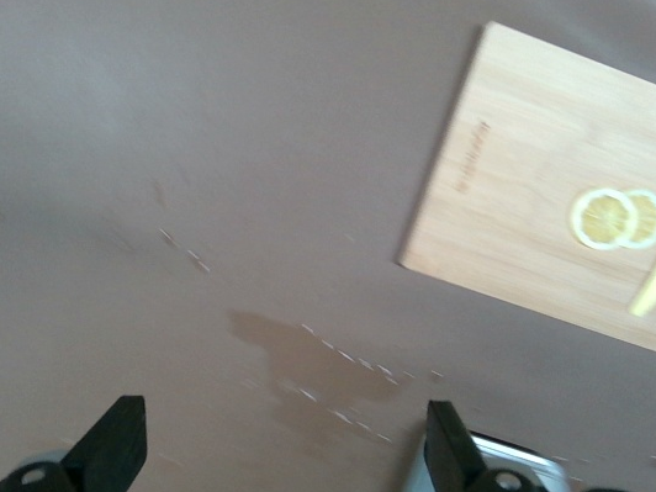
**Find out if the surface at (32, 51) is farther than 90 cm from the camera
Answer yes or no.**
No

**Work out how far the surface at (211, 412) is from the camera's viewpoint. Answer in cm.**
About 48.0 cm

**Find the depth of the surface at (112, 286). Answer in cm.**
About 46.0 cm

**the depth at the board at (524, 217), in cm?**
About 46.2 cm

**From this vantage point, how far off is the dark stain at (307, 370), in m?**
About 0.480 m

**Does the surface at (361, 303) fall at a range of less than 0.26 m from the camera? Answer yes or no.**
No

